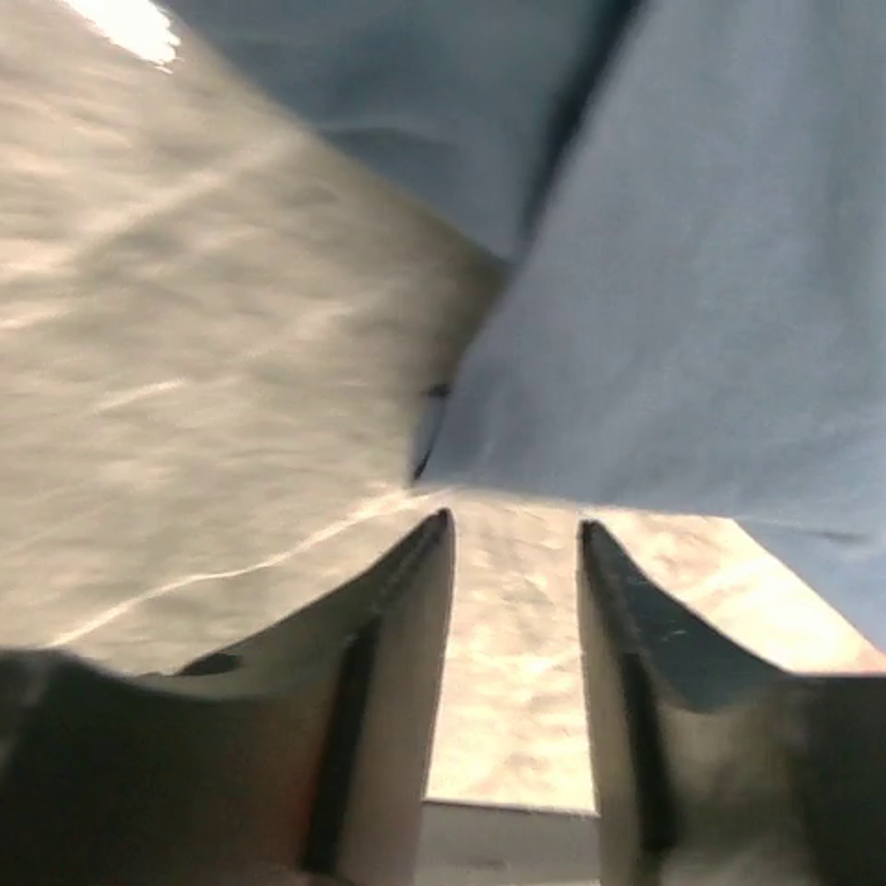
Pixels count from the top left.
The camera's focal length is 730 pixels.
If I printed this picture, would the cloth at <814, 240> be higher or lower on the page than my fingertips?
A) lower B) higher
B

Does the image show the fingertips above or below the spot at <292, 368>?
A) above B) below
B

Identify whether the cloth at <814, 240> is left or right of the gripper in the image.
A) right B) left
A

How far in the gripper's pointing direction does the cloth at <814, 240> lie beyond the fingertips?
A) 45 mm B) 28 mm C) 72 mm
C

